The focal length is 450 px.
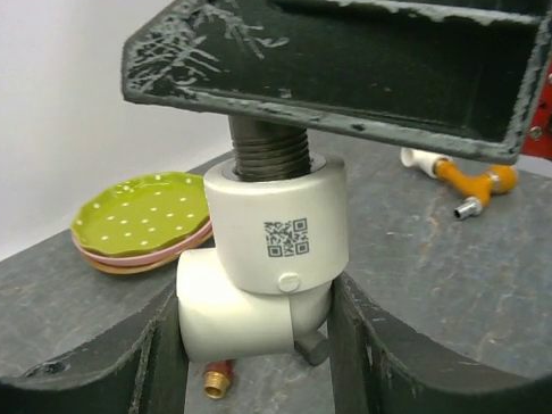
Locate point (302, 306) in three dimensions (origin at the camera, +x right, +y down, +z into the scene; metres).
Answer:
(0.007, 0.028, 0.122)

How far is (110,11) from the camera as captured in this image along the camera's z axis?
25.45 inches

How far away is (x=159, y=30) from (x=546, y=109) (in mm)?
78

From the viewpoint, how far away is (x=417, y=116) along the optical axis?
0.086 metres

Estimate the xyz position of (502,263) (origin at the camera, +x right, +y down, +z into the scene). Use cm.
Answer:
(24.5, 6.1, 48.1)

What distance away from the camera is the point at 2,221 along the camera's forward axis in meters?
0.635

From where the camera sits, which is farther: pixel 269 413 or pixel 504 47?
pixel 269 413

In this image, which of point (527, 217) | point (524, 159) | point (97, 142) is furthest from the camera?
point (97, 142)

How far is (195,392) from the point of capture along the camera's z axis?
39.5 centimetres

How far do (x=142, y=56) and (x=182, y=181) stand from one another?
1.882ft

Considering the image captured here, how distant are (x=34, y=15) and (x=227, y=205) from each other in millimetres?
617

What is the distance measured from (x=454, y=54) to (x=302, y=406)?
0.348 meters

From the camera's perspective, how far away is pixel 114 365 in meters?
0.076

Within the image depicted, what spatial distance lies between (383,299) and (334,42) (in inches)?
16.05

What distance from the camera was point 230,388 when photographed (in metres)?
0.394

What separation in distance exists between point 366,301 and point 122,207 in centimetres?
56.7

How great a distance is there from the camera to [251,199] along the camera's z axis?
0.109m

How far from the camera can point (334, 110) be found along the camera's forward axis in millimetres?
90

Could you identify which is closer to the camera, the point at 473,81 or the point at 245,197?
the point at 473,81

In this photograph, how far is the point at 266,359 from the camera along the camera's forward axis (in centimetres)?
41.6

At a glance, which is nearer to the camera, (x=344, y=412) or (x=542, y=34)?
(x=542, y=34)

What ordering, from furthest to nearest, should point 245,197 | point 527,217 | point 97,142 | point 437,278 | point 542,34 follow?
point 97,142
point 527,217
point 437,278
point 245,197
point 542,34

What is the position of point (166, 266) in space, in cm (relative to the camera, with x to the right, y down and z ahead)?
(-13.8, 7.5, 55.7)
